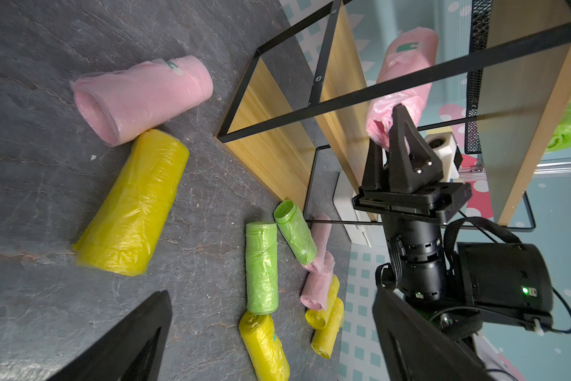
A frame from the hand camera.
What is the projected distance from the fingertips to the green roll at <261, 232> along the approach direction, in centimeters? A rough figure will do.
21 centimeters
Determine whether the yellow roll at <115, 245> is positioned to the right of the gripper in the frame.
nope
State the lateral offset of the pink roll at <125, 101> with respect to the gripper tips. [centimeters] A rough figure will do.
left: 13 centimeters
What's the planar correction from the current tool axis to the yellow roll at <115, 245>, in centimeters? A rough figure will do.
left: 13 centimeters, down: 4 centimeters
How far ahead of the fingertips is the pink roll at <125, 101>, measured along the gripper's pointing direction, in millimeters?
140 millimeters
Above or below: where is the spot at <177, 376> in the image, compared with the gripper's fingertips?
below
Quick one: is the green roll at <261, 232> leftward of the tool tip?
yep
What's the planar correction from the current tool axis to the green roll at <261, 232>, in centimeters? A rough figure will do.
left: 1 centimeter, down: 13 centimeters
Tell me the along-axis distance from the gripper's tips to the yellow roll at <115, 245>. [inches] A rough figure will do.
3 inches
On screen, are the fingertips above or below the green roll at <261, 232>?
below
